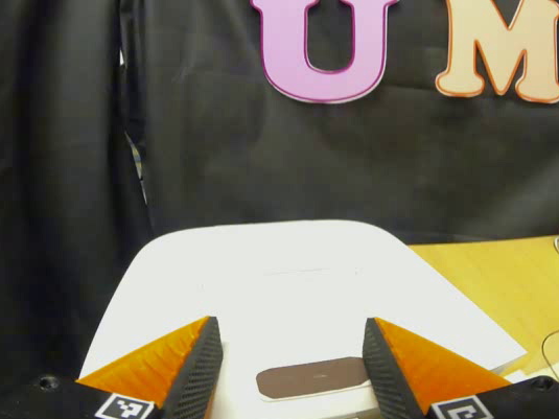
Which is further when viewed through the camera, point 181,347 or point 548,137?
point 548,137

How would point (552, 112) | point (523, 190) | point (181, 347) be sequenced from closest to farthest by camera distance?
point (181, 347) < point (552, 112) < point (523, 190)

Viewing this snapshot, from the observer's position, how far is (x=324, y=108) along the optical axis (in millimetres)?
624

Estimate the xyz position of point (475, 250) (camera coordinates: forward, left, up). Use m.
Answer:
(0.572, -0.383, -0.099)

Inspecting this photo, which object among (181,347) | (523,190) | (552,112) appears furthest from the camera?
(523,190)

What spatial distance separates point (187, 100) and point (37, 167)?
0.323 metres

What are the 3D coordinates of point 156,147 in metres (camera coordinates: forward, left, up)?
(0.630, 0.250, 0.136)

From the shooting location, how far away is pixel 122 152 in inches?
24.24

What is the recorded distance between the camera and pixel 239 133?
0.652 metres

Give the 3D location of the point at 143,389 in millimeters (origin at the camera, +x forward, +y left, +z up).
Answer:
(88, 45, -68)

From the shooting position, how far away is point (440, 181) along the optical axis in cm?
64.8

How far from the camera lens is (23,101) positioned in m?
0.401

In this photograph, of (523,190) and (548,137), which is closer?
(548,137)

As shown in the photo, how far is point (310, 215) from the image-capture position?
2.376 feet

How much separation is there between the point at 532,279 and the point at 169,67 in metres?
0.813

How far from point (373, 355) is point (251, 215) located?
0.605 m

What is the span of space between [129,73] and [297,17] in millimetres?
357

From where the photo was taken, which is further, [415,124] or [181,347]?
[415,124]

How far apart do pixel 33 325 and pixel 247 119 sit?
627mm

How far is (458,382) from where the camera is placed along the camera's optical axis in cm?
8.6

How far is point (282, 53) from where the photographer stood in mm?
587

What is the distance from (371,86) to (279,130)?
0.687 feet

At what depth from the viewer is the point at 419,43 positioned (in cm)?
52.1
